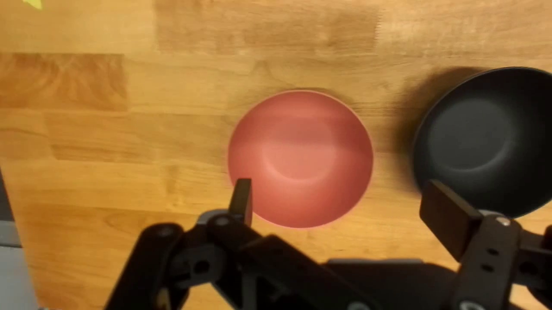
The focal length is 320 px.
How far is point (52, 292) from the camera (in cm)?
56.6
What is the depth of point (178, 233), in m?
0.106
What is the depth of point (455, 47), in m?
0.368
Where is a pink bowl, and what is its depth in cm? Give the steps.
Position in the image: (300, 156)
Opposite edges: (260, 103), (343, 215)
Span in pixels = √((343 − 260)² + (215 − 103)²) = 139 px
Physical span ≈ 17.7 cm
Distance from the camera = focal length × physical span ÷ span in pixels = 320 × 17.7 ÷ 139 = 40.7 cm
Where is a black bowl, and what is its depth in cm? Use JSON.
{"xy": [472, 133], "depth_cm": 39.5}
